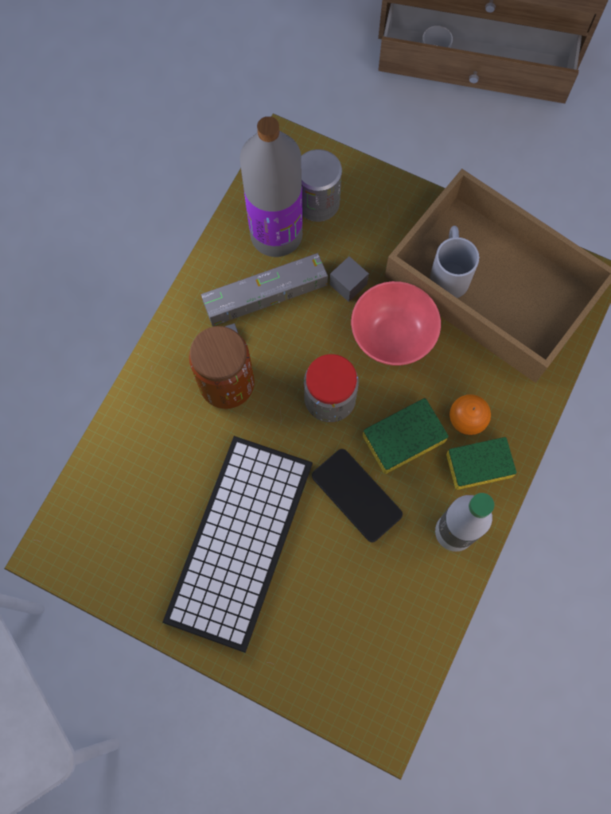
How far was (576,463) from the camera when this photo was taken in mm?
2381

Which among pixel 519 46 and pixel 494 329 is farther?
pixel 519 46

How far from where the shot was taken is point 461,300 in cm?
148.5

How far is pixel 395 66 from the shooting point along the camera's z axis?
2668 mm

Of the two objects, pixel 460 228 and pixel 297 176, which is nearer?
pixel 297 176

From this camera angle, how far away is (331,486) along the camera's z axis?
1.393 m

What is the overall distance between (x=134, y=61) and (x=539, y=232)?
5.701ft

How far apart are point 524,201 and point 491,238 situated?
116.9cm

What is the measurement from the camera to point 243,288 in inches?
57.25

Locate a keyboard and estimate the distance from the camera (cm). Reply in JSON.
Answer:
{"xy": [238, 544], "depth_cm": 136.3}

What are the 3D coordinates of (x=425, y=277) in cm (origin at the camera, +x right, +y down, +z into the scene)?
(18.7, -20.2, 141.8)

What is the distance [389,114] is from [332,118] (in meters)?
0.170

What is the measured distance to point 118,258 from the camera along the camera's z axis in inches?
100.57

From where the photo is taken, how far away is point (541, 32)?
8.656 feet

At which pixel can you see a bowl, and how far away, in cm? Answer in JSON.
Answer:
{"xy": [395, 323], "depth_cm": 147.3}

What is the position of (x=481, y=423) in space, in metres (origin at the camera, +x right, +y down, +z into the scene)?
(0.268, 0.025, 1.378)

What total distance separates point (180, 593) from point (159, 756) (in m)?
1.028

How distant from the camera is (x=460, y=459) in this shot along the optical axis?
138.1cm

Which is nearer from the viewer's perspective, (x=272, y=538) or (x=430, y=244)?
(x=272, y=538)
